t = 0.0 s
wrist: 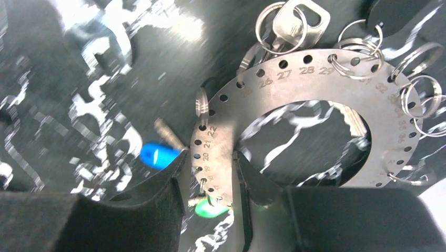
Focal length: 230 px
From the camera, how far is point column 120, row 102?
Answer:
Approximately 6.0 in
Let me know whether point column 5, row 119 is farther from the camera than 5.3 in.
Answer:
Yes
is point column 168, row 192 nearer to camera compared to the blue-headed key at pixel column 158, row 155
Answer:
Yes
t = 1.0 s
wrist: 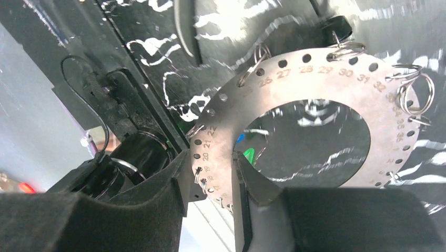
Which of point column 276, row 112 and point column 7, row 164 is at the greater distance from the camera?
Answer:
Point column 7, row 164
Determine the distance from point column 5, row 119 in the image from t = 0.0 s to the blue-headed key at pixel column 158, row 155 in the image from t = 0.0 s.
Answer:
Approximately 4.7 in
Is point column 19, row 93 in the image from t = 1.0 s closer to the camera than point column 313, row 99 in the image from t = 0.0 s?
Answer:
No
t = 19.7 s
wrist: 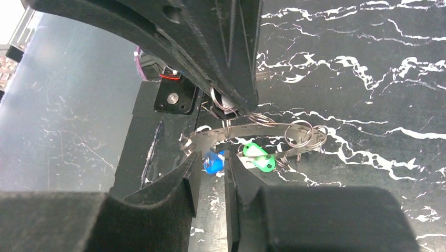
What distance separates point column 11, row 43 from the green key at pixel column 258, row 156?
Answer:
Approximately 27.5 in
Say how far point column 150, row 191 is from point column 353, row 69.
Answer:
Approximately 12.7 in
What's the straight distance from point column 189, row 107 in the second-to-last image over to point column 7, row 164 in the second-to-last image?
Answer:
Approximately 15.5 in
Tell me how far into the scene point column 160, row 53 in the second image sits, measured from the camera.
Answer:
Approximately 8.7 in
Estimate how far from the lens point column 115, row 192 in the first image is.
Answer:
Approximately 8.5 in
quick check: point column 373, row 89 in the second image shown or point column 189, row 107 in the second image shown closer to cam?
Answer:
Point column 373, row 89 in the second image shown
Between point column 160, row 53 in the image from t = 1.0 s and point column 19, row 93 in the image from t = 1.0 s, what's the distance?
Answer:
Approximately 8.8 in
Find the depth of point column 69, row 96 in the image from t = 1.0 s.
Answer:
Approximately 11.0 in
